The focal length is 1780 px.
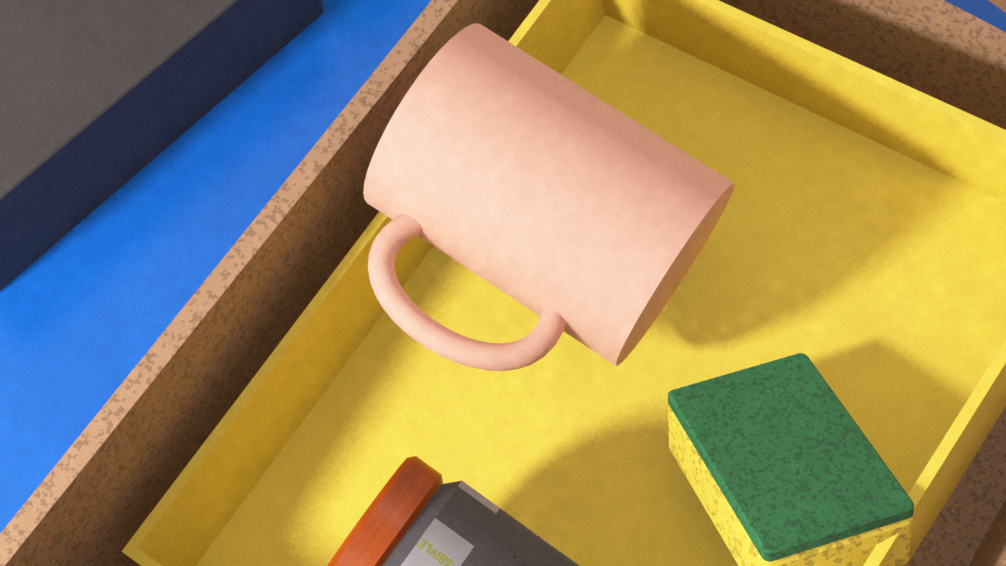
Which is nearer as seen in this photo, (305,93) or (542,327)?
(542,327)

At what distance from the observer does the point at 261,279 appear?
26.56 inches

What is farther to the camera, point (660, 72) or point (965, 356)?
point (660, 72)

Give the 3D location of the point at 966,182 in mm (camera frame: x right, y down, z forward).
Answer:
(182, -40, 701)

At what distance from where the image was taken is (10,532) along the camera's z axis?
1.992 ft

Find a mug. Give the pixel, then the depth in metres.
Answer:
(534, 202), 0.628 metres

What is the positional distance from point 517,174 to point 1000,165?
0.189 metres

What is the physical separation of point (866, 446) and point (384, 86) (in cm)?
22.7

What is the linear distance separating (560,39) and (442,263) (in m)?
0.107

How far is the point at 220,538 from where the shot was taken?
704 mm

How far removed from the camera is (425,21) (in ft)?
2.294

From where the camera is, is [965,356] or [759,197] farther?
[759,197]

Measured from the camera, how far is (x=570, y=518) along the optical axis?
2.220ft

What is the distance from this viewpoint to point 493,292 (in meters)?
0.726

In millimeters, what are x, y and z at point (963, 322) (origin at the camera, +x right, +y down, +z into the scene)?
(176, 15, 678)

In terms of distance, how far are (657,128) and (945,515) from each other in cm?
20.0

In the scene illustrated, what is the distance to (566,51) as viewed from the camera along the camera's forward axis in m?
0.760

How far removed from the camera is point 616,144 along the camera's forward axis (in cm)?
63.5
